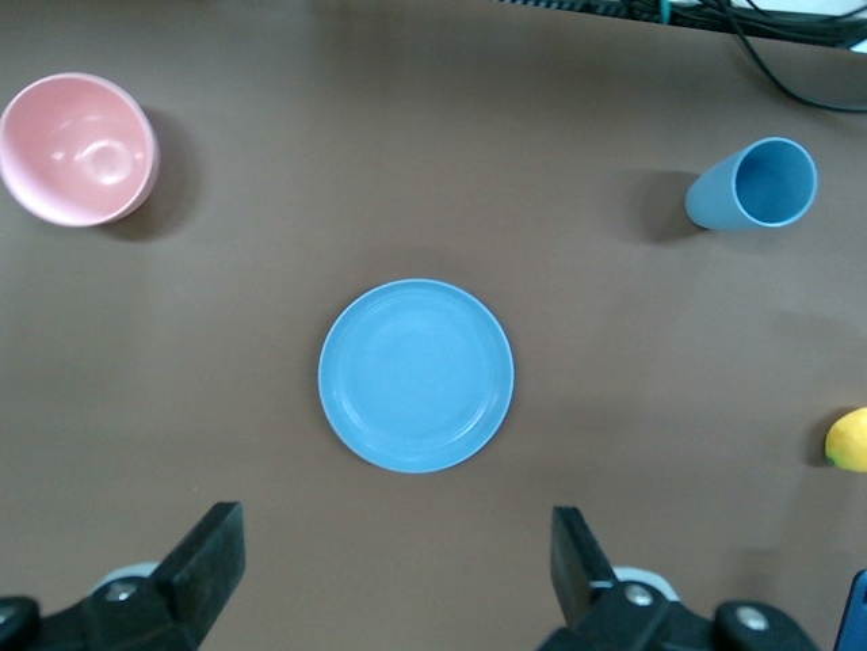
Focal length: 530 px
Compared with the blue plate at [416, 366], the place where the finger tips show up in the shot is lower.
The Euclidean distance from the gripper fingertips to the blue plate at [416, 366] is 39cm.
